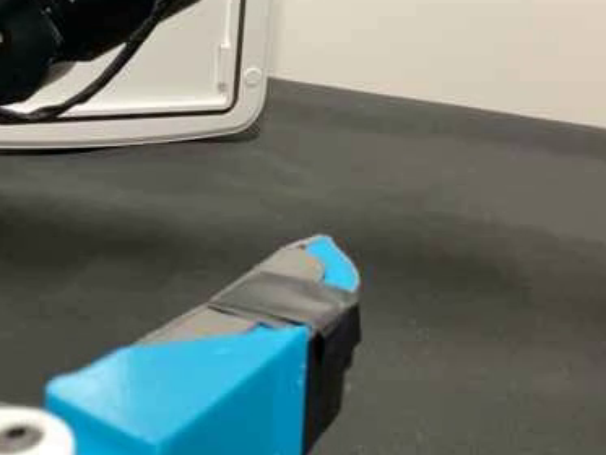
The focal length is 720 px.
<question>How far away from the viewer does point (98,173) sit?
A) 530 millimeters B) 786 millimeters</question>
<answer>A</answer>
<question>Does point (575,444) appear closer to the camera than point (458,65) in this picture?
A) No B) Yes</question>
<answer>B</answer>
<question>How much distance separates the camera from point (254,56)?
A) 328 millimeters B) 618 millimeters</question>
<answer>B</answer>
